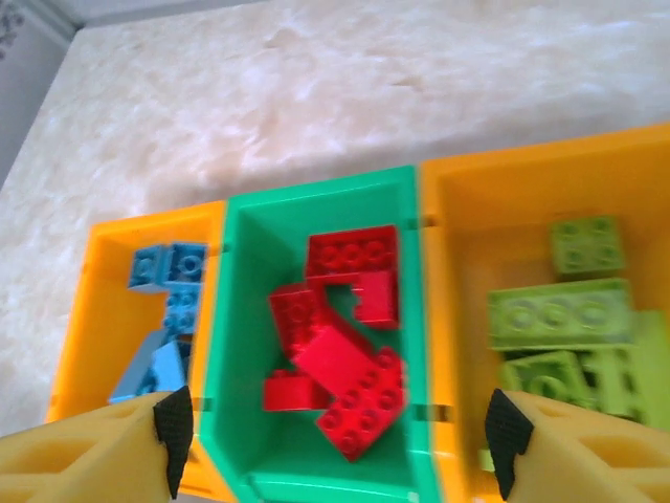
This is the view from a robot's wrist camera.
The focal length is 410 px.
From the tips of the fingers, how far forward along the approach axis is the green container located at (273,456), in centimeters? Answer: 10.7 centimeters forward.
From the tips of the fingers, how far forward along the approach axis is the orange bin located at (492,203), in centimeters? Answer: 14.8 centimeters or so.
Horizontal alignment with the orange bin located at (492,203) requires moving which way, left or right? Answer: Right!
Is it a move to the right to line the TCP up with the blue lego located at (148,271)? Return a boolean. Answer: false
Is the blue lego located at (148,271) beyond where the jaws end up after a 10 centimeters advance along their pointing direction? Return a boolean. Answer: true
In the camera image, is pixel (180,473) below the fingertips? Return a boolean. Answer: True.
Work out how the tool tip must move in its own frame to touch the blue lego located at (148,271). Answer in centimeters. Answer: It's 14.0 centimeters left, 7.2 centimeters down and 20.4 centimeters forward in the gripper's frame.
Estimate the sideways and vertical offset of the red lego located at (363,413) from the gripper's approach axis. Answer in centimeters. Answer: To line the gripper up with the red lego located at (363,413) in its own frame, it should move 1.7 centimeters right and 11.6 centimeters down.
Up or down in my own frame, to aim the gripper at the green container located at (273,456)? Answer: It's down.
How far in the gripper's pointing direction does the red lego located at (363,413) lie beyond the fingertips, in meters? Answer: The red lego located at (363,413): 0.108 meters.
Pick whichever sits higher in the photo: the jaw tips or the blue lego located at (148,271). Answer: The blue lego located at (148,271) is higher in the photo.
